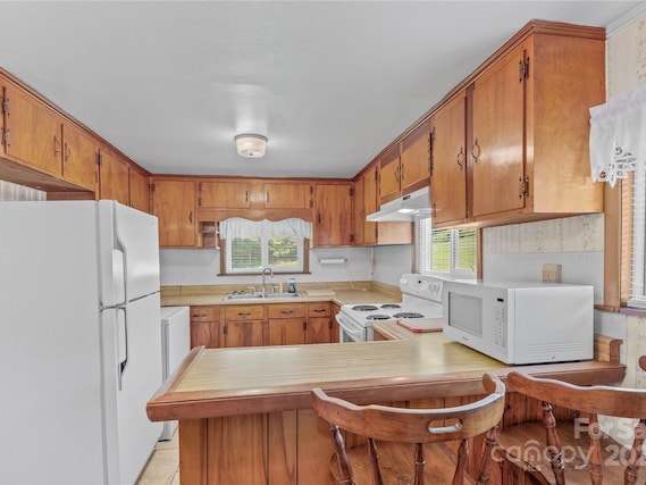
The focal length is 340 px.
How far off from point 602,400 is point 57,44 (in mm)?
2220

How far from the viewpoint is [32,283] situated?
65.3 inches

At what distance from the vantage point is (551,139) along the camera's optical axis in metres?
1.32

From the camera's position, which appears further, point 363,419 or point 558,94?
point 558,94

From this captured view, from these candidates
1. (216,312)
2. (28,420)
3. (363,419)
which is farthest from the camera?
(216,312)

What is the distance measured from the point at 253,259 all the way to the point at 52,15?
3.28m

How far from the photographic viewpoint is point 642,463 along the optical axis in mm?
1134

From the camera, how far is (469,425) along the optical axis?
2.57ft

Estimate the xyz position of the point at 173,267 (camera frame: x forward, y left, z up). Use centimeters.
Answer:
(415, 179, -30)

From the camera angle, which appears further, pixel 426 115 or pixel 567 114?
pixel 426 115

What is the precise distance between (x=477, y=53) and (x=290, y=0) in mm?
857

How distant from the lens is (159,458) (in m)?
2.28

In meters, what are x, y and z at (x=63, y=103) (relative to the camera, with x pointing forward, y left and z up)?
(1.97, 1.47, 0.79)

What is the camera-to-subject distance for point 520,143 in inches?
54.1

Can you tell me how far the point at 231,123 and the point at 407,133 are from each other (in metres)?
1.22

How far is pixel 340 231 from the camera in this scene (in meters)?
4.12

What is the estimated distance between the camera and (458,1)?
3.84 feet

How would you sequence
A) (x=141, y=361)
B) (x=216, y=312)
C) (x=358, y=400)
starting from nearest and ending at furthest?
(x=358, y=400), (x=141, y=361), (x=216, y=312)

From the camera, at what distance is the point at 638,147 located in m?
1.12

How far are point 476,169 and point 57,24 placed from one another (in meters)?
1.83

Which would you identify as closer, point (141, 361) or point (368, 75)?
point (368, 75)

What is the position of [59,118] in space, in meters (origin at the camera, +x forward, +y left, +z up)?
(2.08, 1.57, 0.74)

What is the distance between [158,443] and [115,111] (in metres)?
2.24
